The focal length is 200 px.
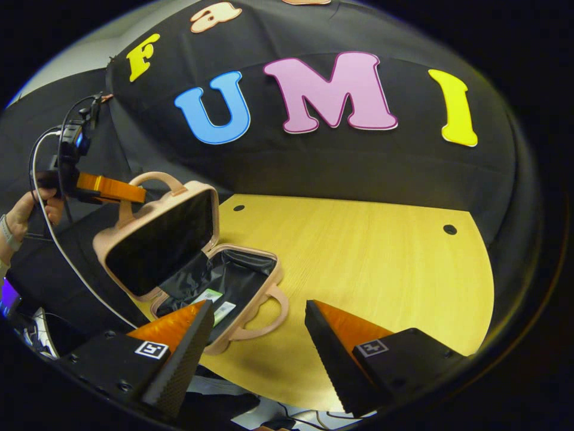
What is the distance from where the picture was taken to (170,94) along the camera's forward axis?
525 millimetres

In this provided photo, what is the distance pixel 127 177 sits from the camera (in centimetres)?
61.5

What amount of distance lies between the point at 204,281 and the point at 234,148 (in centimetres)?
55.9

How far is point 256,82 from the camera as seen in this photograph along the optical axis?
47.4 cm

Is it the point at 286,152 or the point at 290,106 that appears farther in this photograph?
the point at 286,152

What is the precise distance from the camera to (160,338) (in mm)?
69

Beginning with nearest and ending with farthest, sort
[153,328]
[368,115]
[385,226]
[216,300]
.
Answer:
[153,328] → [216,300] → [368,115] → [385,226]

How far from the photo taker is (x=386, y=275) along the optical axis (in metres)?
0.42

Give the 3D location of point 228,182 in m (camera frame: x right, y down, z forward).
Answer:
(-0.270, -0.179, 0.854)

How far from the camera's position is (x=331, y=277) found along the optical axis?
0.46 m

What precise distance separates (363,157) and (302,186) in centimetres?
28.1

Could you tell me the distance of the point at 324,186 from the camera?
2.353 ft

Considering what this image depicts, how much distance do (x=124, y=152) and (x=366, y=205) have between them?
41.26 inches

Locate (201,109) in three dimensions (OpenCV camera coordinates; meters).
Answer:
(-0.304, -0.466, 0.570)

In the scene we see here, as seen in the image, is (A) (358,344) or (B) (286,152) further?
(B) (286,152)

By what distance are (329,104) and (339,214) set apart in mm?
430

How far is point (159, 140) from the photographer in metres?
0.67

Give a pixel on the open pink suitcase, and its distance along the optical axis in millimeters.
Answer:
[229,287], 440 millimeters
